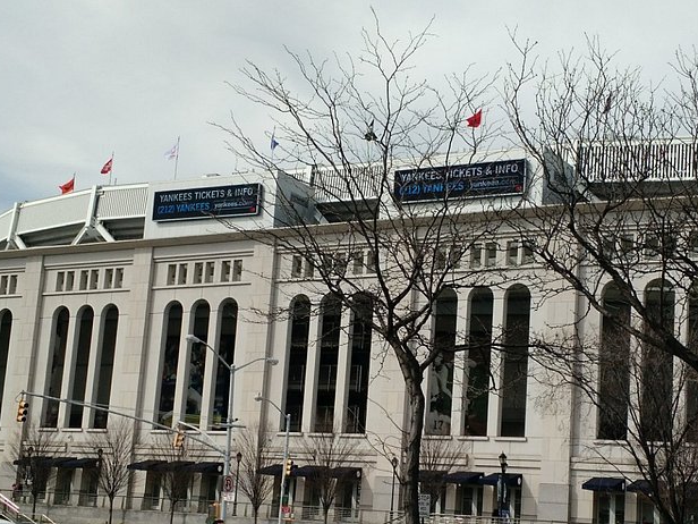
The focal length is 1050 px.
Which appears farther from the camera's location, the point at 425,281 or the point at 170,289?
the point at 170,289

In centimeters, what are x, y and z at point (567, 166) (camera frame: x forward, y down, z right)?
(1896, -173, 395)

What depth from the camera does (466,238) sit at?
21.6 m

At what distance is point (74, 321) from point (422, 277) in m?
51.5

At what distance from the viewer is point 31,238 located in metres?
78.1

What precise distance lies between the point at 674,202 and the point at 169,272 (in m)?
50.0

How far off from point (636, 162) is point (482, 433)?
36.9 m

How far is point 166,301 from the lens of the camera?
211 feet

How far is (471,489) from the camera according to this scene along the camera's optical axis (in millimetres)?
52282

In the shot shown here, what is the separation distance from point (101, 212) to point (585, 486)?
3931cm

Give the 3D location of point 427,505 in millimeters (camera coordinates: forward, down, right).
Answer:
(51175, 11995, 3888)

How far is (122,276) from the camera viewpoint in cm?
6692

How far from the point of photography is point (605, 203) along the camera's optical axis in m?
18.5

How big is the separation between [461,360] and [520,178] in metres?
9.34

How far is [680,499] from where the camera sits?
32243mm

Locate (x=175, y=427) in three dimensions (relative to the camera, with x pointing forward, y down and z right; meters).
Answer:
(58.65, 9.17, -9.62)

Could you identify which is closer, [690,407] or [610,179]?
[610,179]

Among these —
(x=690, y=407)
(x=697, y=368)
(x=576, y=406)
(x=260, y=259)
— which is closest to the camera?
(x=697, y=368)

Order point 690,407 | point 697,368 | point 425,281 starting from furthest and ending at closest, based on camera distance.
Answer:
point 690,407 > point 425,281 > point 697,368

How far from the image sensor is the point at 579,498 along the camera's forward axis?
163 ft

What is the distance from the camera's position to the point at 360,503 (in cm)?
5383

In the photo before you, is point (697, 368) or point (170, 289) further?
point (170, 289)

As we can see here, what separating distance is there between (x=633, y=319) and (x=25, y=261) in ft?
153
